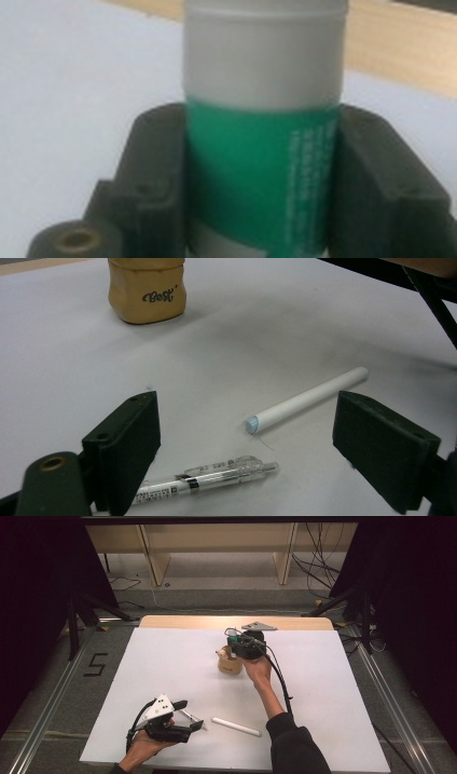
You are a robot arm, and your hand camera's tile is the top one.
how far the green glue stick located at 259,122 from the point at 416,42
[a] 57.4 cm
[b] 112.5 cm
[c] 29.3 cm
[c] 29.3 cm
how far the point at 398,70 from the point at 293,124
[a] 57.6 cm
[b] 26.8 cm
[b] 26.8 cm
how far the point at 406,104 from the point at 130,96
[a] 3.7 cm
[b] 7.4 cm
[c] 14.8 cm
[c] 14.8 cm
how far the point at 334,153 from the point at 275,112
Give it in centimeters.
1.4 cm
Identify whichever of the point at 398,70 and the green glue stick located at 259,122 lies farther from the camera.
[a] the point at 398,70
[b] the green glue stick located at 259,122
[a] the point at 398,70
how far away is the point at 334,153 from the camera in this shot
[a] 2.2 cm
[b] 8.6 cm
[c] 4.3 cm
[b] 8.6 cm
